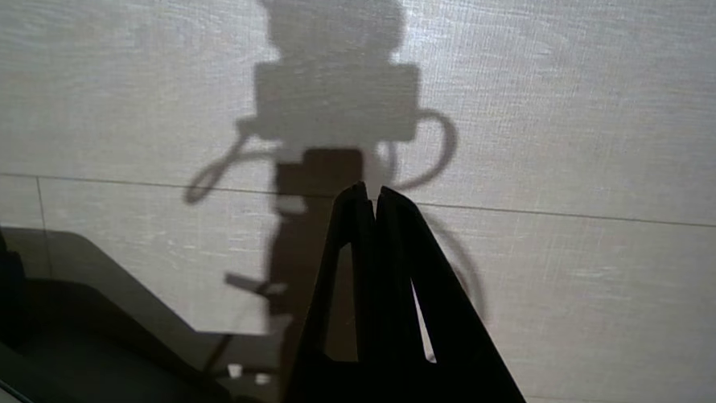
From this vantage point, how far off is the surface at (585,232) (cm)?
46.0 centimeters.
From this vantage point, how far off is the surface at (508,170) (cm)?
43.8 centimeters.
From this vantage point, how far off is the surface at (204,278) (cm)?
46.4 centimeters.
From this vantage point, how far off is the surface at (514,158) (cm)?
43.5 centimeters.
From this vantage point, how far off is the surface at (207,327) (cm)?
48.2 centimeters.
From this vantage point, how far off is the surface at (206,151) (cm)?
42.4 centimeters.
